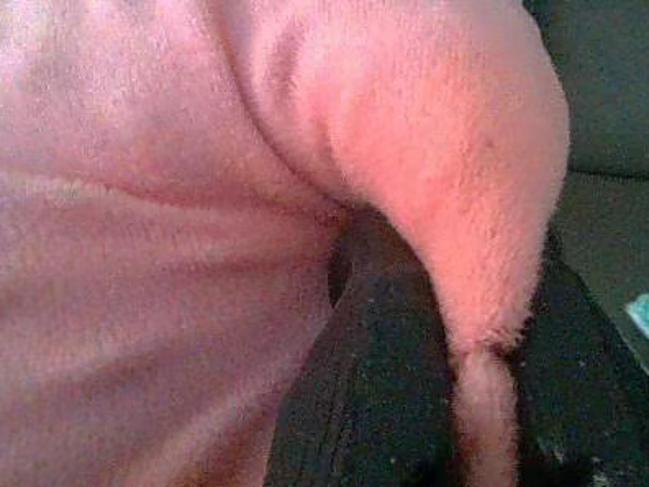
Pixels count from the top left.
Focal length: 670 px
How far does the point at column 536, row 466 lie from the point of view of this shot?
I'd estimate 61 millimeters.
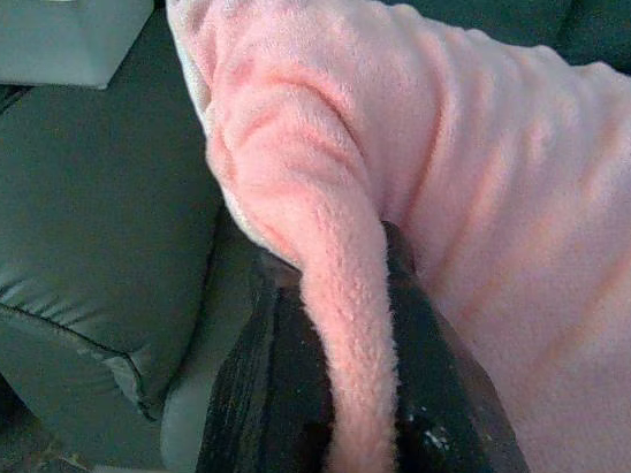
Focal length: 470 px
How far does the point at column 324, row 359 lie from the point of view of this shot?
I'd estimate 61 millimeters.
